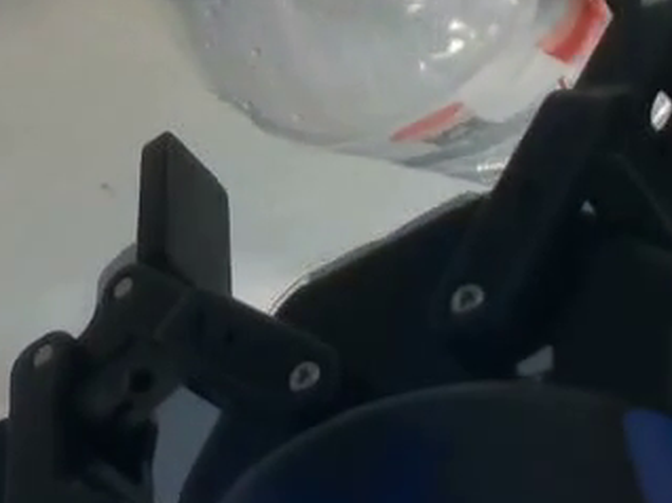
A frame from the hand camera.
Query: What's nearer the camera in this picture, point [100, 89] or point [444, 155]?
Result: Point [444, 155].
Query: How far is point [13, 180] from me, looking through this camera, in cm? No need to be exact.
Result: 37 cm.
Query: Is point [254, 62] less than 10 cm from the camera?
Result: No.
